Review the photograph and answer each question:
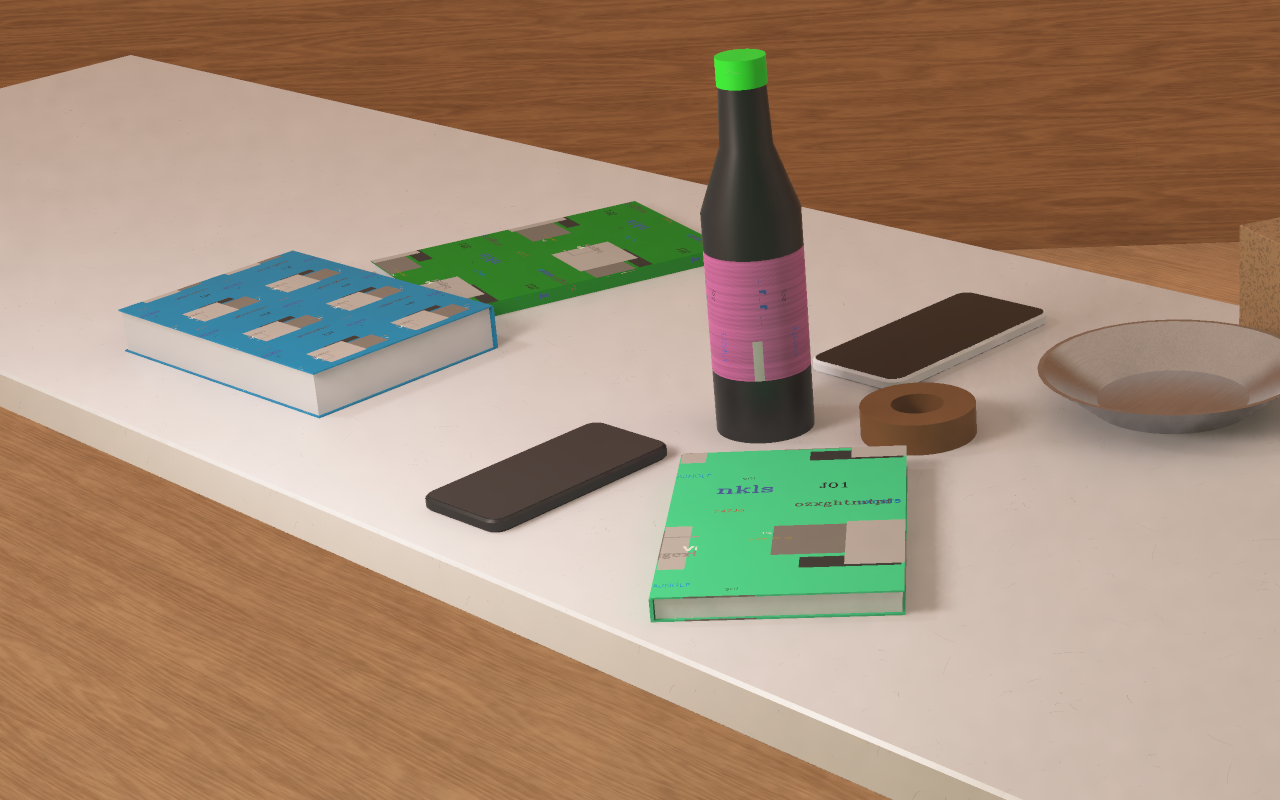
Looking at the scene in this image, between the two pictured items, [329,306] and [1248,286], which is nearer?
[1248,286]

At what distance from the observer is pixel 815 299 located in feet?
5.787

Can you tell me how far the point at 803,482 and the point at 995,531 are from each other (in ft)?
0.378

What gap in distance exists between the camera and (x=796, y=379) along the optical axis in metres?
1.522

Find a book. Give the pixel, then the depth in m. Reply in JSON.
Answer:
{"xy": [553, 258], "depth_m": 1.866}

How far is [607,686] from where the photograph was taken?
299.5cm

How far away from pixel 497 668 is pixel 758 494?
1678 mm

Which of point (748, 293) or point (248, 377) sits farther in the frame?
point (248, 377)

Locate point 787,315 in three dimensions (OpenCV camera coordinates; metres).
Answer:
(0.087, -0.050, 1.504)

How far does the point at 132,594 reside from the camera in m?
3.348

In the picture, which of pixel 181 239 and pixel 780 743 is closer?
pixel 780 743

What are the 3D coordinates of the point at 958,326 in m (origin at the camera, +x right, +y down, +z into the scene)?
(0.208, -0.048, 1.666)

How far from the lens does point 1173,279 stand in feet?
13.640

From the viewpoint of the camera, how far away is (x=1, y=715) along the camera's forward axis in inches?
120.27

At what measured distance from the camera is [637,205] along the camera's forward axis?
77.67 inches

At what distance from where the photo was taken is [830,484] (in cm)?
142.8

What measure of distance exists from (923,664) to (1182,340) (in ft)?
1.397

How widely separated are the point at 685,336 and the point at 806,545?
0.385m
